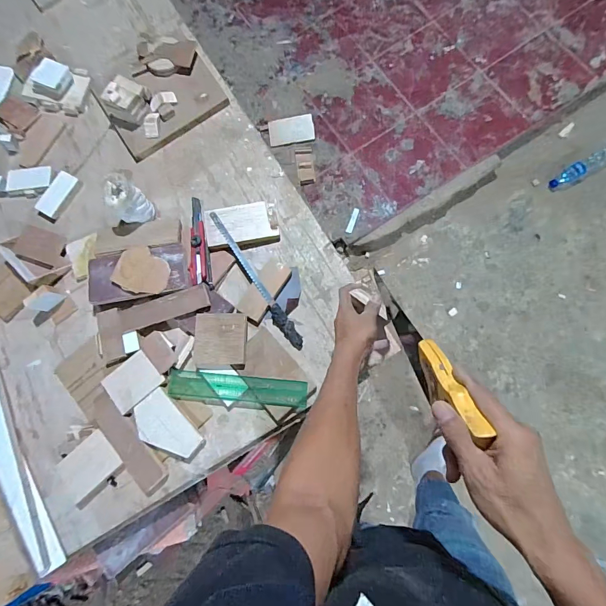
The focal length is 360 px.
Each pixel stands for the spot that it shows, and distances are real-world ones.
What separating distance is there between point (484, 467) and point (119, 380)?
0.61 meters

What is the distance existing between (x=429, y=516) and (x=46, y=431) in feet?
2.59

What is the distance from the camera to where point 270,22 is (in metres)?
1.52

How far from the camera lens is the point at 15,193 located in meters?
0.77

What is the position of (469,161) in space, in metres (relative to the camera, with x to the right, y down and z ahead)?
(0.604, -0.513, 1.337)

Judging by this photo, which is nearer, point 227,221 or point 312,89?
point 227,221

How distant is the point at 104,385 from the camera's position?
671mm

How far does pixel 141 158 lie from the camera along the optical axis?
782 millimetres

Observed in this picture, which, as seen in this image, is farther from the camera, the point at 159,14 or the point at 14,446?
the point at 159,14

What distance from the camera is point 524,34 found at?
1406mm

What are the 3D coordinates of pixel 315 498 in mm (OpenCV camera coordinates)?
(11, 187, 349)

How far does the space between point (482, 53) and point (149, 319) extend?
157.1 cm

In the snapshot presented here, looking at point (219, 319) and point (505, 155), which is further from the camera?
point (505, 155)

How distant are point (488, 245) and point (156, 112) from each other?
1.18 m

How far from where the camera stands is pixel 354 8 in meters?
1.50

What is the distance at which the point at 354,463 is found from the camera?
0.40 meters

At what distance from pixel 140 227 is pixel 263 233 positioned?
0.834 ft

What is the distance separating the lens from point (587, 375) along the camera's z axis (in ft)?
4.17

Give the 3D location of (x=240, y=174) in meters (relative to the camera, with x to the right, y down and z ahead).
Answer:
(-0.135, -0.273, 0.768)

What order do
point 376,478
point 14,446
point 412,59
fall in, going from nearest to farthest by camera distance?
point 14,446 < point 376,478 < point 412,59

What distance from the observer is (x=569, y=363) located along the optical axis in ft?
4.21

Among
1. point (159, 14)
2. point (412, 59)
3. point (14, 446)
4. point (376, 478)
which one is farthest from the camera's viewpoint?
point (412, 59)

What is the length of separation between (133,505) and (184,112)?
79.2 cm
